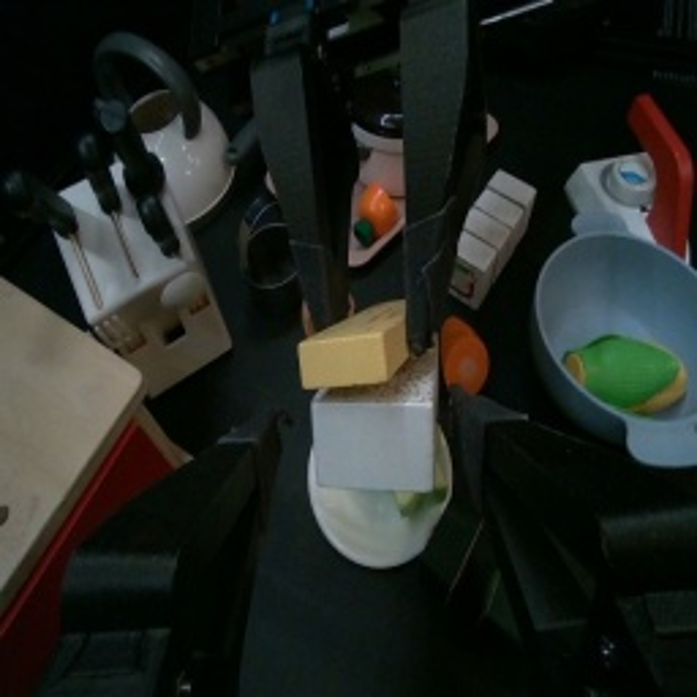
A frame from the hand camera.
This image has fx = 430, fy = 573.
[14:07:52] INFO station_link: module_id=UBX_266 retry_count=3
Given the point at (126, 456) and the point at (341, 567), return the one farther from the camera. the point at (341, 567)
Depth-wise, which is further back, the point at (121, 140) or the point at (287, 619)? the point at (287, 619)
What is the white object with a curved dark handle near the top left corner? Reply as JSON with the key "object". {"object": "kettle"}
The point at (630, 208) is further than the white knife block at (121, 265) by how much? 10.7 cm
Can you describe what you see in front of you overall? I see a dark surface crowded with what look like toy kitchen items, including a white block holding black-handled knives, a kettle and a blue-grey bowl with a green and yellow item in it. In the middle, a yellow block rests on a pale box-shaped object above a white dish. Dark gripper parts reach into the view from the top and the bottom.
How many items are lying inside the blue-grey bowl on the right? There is one item in the bowl.
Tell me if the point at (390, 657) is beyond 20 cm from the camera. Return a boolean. true
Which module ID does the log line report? UBX_266
